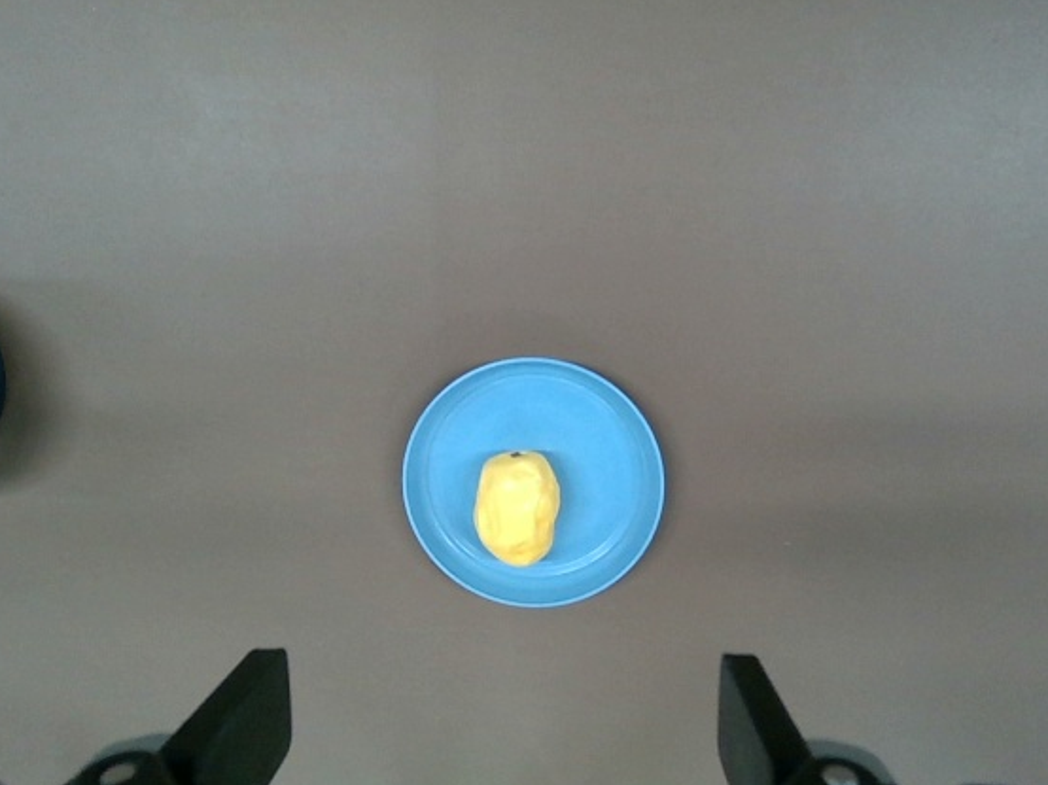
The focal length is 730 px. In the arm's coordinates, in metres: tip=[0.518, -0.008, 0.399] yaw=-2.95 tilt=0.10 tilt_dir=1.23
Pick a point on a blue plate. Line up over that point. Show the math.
Blue plate: pixel (543, 405)
Spot straight below the gripper: (566, 377)
Error right in the picture: about -0.018 m
Error up in the picture: about -0.022 m
Picture right, in the arm's axes = (cos(yaw), sin(yaw)) = (cos(-2.95), sin(-2.95)) = (-0.982, -0.190)
Picture up, in the arm's axes = (-sin(yaw), cos(yaw)) = (0.190, -0.982)
Move = error right * picture right + error up * picture up = -0.018 * (-0.982, -0.190) + (-0.022) * (0.190, -0.982) = (0.013, 0.025) m
Target = tip + move = (0.518, -0.008) + (0.013, 0.025) = (0.531, 0.017) m
Distance to move = sqrt(0.013^2 + 0.025^2) = 0.028 m
Lined up before moving (within 0.02 m)? 0.028 >= 0.02, so no
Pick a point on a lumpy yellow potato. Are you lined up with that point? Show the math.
Lumpy yellow potato: pixel (519, 485)
Spot straight below the gripper: (566, 377)
Error right in the picture: about -0.033 m
Error up in the picture: about -0.071 m
Picture right, in the arm's axes = (cos(yaw), sin(yaw)) = (cos(-2.95), sin(-2.95)) = (-0.982, -0.190)
Picture up, in the arm's axes = (-sin(yaw), cos(yaw)) = (0.190, -0.982)
Move = error right * picture right + error up * picture up = -0.033 * (-0.982, -0.190) + (-0.071) * (0.190, -0.982) = (0.019, 0.076) m
Target = tip + move = (0.518, -0.008) + (0.019, 0.076) = (0.537, 0.068) m
Distance to move = sqrt(0.019^2 + 0.076^2) = 0.078 m
Lined up (within 0.02 m)? 0.078 >= 0.02, so no
